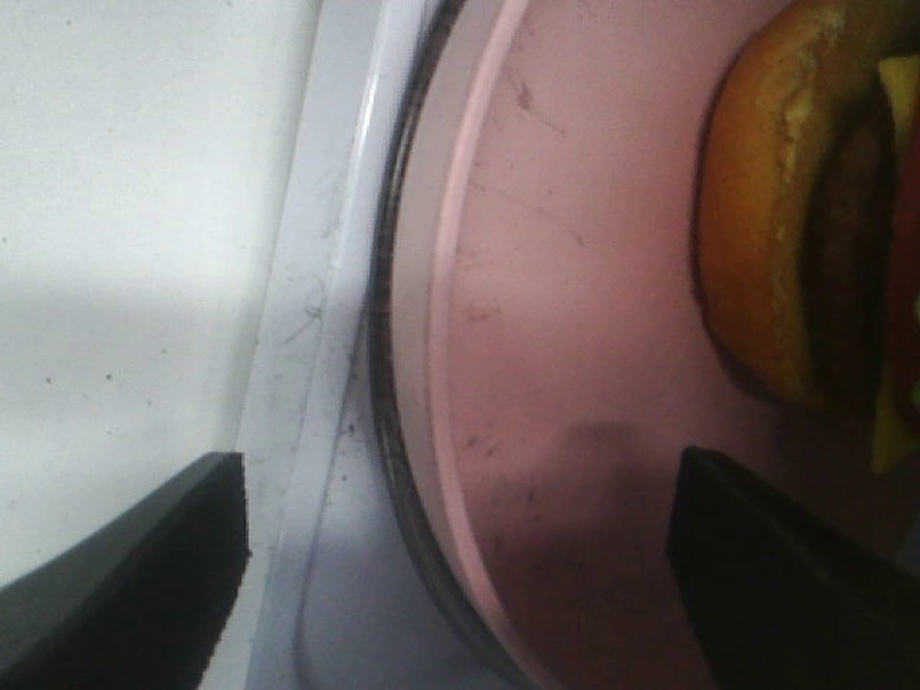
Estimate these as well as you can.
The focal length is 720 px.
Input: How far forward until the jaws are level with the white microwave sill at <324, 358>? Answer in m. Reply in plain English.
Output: In the gripper's forward direction, the gap from the tips to the white microwave sill at <324, 358> measures 0.019 metres.
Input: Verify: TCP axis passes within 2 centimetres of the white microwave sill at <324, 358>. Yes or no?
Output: No
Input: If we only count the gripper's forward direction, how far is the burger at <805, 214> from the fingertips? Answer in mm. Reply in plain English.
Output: Ignoring sideways offset, the burger at <805, 214> is ahead of the fingertips along the gripper's pointing direction by 46 millimetres.
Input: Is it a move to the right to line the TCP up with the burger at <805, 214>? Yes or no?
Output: Yes
